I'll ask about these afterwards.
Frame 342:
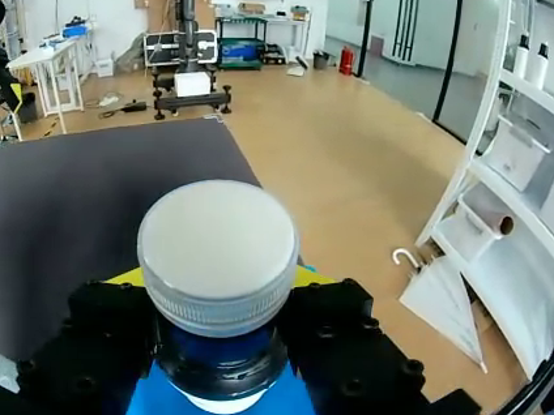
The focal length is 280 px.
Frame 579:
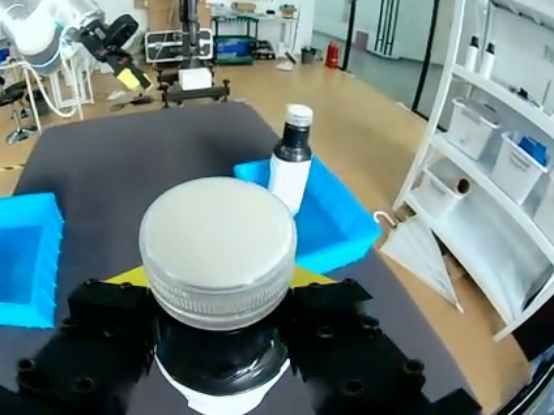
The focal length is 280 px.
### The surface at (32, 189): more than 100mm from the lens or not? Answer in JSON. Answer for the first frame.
{"value": true}

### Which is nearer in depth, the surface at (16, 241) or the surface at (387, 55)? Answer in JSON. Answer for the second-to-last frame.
{"value": "surface at (16, 241)"}

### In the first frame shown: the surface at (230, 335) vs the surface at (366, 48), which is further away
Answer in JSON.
{"value": "surface at (366, 48)"}

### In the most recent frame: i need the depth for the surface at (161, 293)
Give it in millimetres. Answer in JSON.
{"value_mm": 70}

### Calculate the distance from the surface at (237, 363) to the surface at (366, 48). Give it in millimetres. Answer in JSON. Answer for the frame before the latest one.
{"value_mm": 4284}

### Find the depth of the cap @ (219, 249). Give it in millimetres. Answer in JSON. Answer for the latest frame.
{"value_mm": 72}

